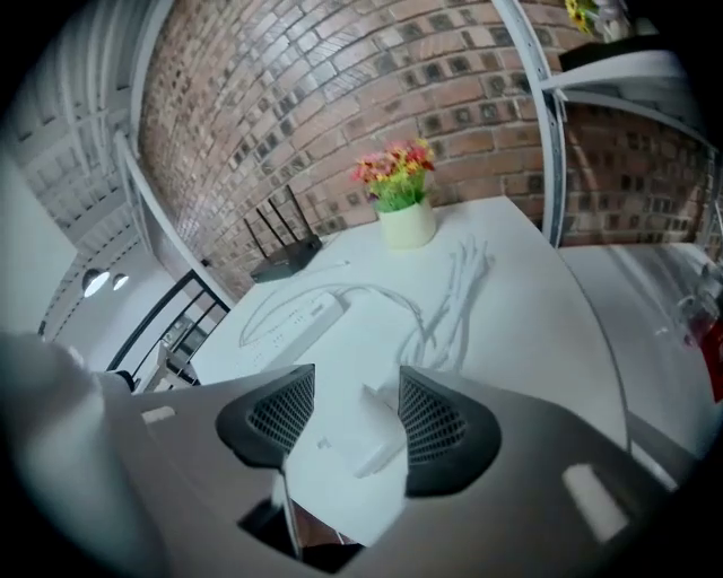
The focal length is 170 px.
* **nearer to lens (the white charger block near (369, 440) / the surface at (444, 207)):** The white charger block near (369, 440)
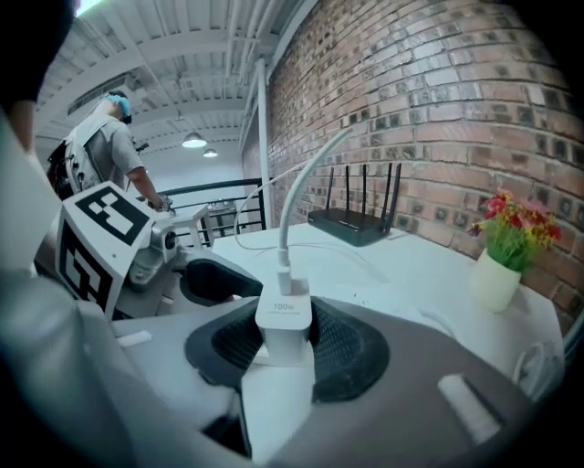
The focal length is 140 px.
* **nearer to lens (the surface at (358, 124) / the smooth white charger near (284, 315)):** The smooth white charger near (284, 315)
